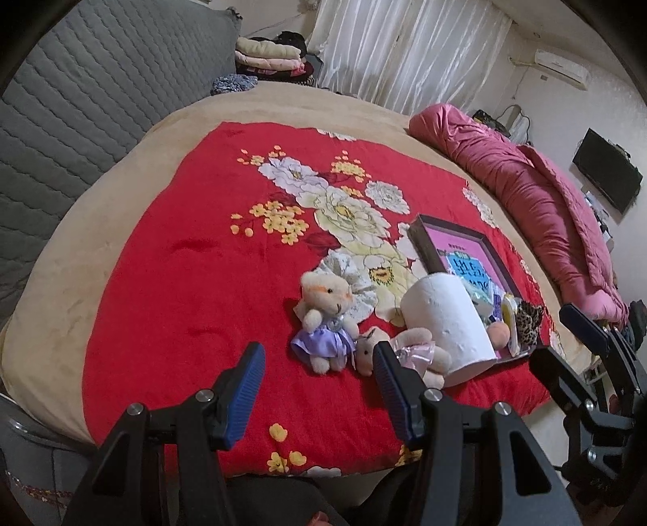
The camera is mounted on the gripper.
Camera-to-spot at pixel (126, 237) range?
[A] 18.7cm [B] 28.0cm [C] 42.0cm [D] 12.5cm

[B] 28.0cm

Which sits in front relative to the camera, the spot at pixel (288, 297) or the spot at pixel (244, 437)?
[A] the spot at pixel (244, 437) [B] the spot at pixel (288, 297)

[A] the spot at pixel (244, 437)

how far the spot at pixel (126, 237) from the spot at pixel (281, 458)
[A] 35.3cm [B] 70.5cm

[A] 35.3cm

Tell me the distance from the viewpoint to the spot at pixel (302, 309).
[A] 26.2cm [B] 81.6cm [C] 46.2cm

[A] 26.2cm

